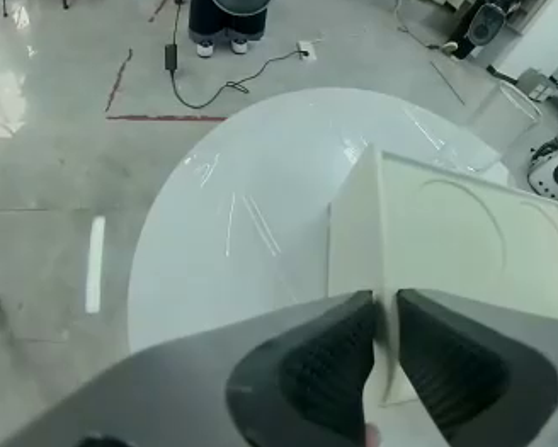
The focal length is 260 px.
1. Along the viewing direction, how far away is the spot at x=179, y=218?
About 180 mm
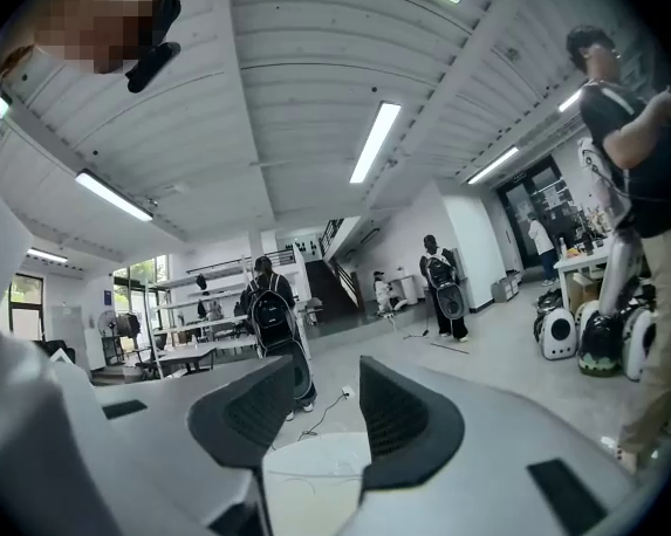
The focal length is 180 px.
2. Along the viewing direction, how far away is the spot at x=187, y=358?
About 1576 mm
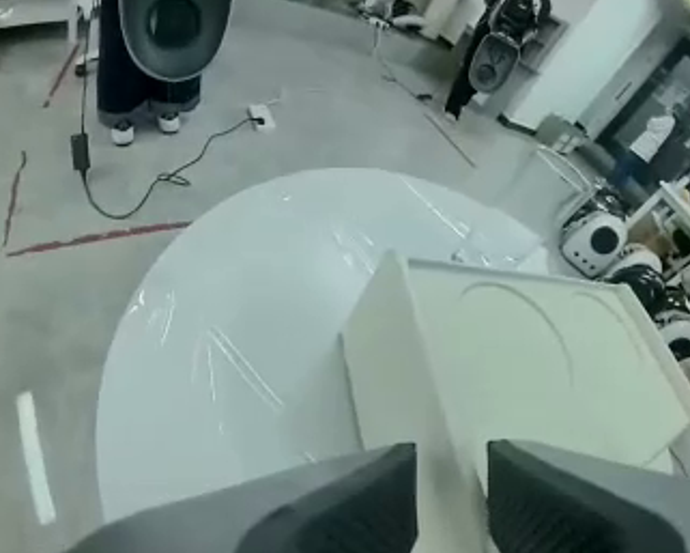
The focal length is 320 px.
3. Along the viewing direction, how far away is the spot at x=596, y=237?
About 1540 mm
